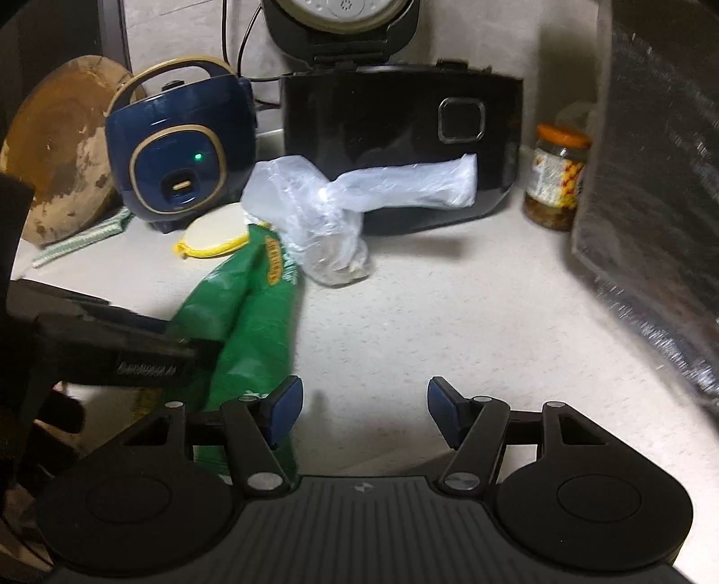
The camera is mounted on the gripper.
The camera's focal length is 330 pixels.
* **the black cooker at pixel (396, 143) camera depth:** 277mm.
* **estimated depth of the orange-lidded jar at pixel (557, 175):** 304mm.
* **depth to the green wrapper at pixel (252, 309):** 244mm.
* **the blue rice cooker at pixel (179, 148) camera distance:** 316mm.
